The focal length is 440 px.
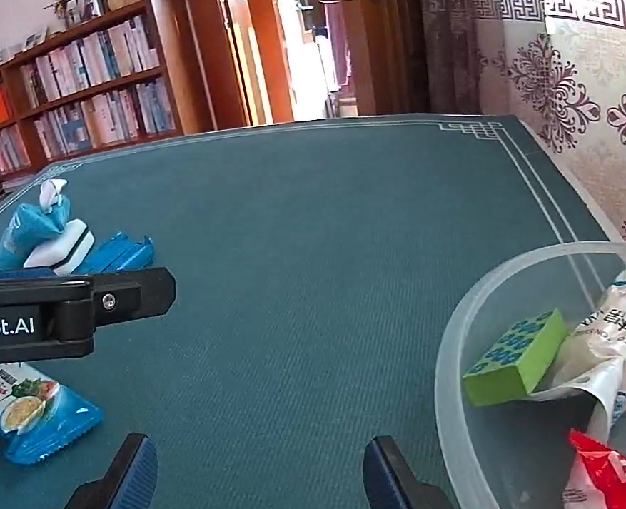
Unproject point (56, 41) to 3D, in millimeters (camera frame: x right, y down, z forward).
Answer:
(-963, -902, 1393)

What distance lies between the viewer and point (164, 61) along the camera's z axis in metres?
1.350

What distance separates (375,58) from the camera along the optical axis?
0.791m

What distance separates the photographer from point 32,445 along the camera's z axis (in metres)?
0.170

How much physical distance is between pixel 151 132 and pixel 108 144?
0.218 metres

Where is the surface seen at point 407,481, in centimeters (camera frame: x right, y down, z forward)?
(2.3, 5.0, 8.8)

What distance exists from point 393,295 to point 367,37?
0.650 meters

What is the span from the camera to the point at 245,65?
160.0 cm

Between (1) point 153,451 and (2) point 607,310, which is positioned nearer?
(1) point 153,451

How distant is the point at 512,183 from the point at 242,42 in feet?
4.871

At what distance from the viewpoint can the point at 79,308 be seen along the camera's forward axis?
102 millimetres

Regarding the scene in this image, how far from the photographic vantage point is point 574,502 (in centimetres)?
10.7

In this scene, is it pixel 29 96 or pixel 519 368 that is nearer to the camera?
pixel 519 368

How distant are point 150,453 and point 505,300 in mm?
176

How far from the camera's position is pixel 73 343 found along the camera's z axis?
0.101 meters

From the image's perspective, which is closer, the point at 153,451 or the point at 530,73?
the point at 153,451

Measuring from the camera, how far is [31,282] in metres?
0.099

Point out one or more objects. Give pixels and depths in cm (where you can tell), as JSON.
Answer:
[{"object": "red-and-white packet", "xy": [614, 508], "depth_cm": 9.3}, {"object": "clear plastic bowl", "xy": [471, 308]}, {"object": "cotton swab bag", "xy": [621, 337], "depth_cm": 14.4}, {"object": "green block", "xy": [514, 365], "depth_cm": 15.0}]
